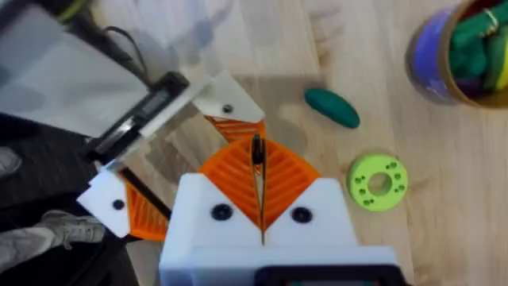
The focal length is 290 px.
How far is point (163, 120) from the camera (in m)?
0.235
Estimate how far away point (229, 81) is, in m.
0.246
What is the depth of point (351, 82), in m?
0.426
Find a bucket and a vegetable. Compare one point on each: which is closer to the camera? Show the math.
Bucket: at (432, 56), depth ≈ 35.0 cm
Vegetable: at (331, 107), depth ≈ 40.2 cm
Compare the depths: 35.0 < 40.2
Answer: bucket
